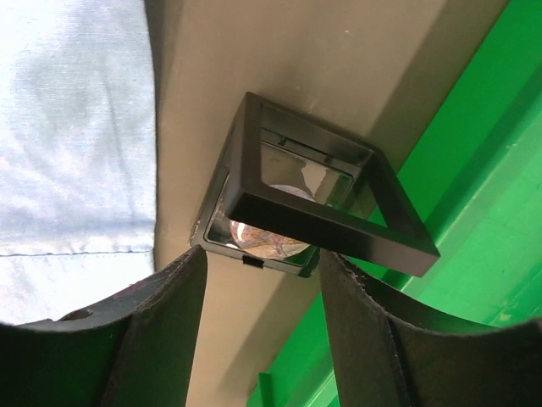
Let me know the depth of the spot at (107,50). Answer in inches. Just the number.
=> 4.8
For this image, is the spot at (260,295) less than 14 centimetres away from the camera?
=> nope
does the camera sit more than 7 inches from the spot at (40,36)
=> nope
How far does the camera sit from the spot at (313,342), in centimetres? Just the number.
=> 18.3
